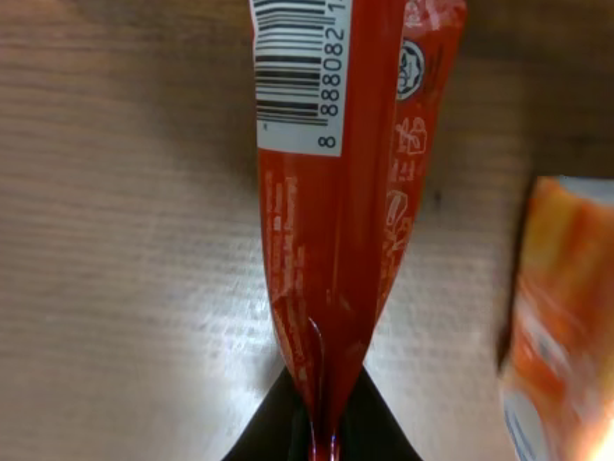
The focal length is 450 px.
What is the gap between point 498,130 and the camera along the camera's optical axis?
4.42 inches

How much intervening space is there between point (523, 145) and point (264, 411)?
3.52 inches

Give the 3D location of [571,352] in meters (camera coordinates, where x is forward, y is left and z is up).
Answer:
(0.094, -0.056, -0.026)

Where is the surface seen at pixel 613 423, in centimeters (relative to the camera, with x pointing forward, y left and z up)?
(8.3, -5.7, -3.6)

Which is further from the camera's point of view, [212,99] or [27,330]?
[27,330]

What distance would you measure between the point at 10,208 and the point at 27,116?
2.7cm

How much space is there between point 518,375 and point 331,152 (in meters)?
0.084

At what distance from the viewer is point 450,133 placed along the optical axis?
11.3 cm

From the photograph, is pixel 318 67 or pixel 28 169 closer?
pixel 318 67

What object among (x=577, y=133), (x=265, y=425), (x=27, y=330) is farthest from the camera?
(x=27, y=330)

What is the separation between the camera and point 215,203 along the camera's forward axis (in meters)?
0.123

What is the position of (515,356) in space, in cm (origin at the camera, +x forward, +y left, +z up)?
(12.1, -5.6, -3.4)

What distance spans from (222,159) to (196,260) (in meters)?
0.030

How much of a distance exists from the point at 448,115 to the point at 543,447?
82 millimetres

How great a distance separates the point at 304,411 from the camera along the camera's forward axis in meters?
0.076

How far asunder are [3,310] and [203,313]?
0.061 m

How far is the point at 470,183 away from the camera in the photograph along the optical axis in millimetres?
117

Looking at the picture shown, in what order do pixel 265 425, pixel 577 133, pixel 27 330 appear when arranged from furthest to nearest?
pixel 27 330 → pixel 577 133 → pixel 265 425

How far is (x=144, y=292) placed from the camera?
132 millimetres

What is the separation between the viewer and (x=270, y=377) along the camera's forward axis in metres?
0.140

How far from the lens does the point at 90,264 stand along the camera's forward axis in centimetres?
13.1

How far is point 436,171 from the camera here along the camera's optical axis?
116 millimetres
